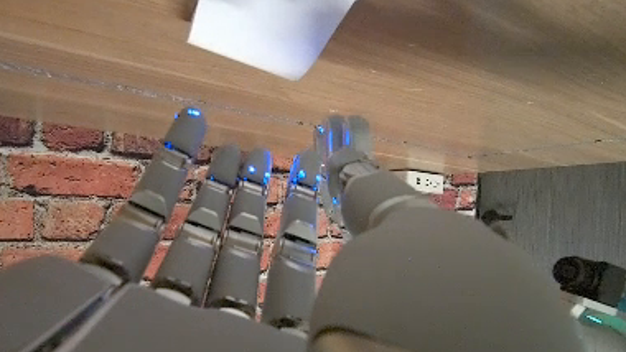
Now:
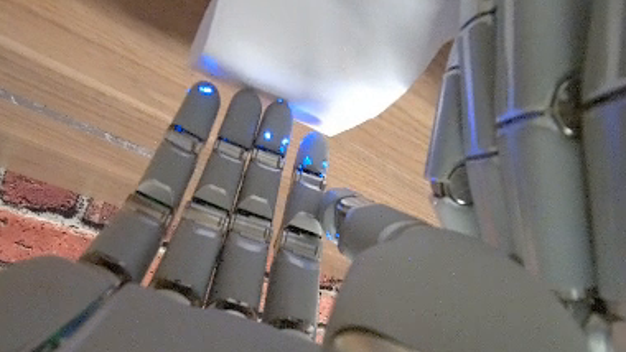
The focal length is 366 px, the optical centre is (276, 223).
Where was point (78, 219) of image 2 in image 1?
[108, 152]
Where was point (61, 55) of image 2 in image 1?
[81, 45]
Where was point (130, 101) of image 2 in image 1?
[132, 64]
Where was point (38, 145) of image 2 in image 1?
[68, 101]
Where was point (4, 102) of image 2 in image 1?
[41, 77]
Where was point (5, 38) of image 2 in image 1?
[42, 41]
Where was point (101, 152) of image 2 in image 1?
[116, 98]
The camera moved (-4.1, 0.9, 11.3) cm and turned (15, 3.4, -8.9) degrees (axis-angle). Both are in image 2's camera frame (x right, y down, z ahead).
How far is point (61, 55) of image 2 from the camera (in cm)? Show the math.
Same point in image 1: (81, 45)
Lens distortion: small, but non-square pixels can throw off triangulation
Depth ~ 20.5 cm
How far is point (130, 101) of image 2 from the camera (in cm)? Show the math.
Same point in image 1: (132, 64)
Lens distortion: small, but non-square pixels can throw off triangulation
Depth ~ 23.9 cm
